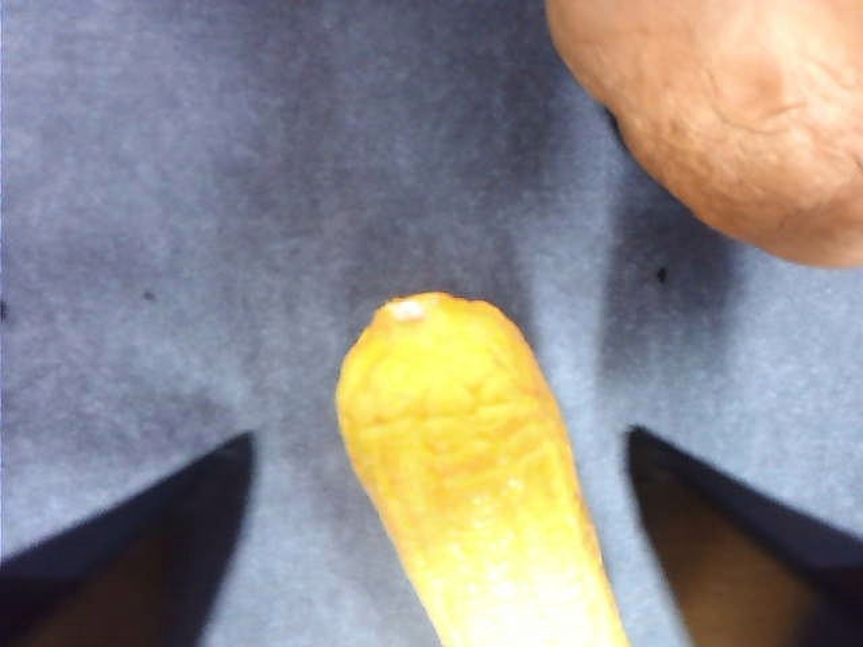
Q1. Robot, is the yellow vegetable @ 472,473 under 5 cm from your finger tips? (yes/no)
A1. Yes.

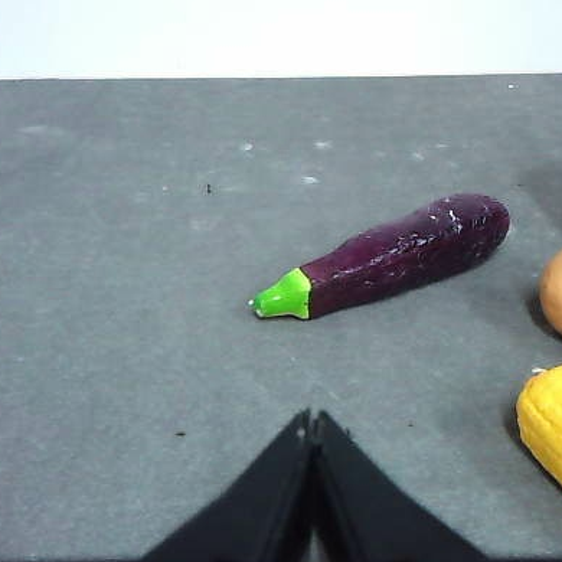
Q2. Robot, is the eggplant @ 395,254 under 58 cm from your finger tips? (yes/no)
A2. Yes.

